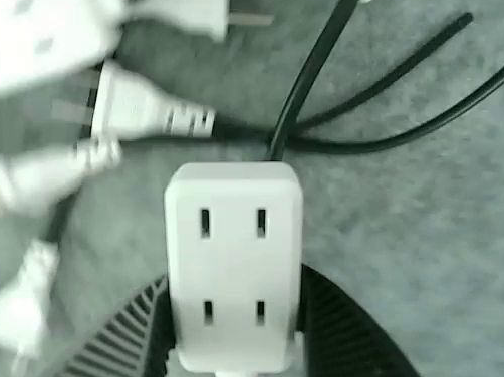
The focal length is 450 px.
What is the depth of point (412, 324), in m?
0.17
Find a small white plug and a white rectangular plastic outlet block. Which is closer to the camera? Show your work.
Small white plug: at (28, 181), depth ≈ 14.1 cm
White rectangular plastic outlet block: at (234, 214), depth ≈ 9.8 cm
Compare the depths: 9.8 < 14.1
Answer: white rectangular plastic outlet block
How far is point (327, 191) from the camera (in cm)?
16.0
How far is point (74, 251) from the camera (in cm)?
16.6
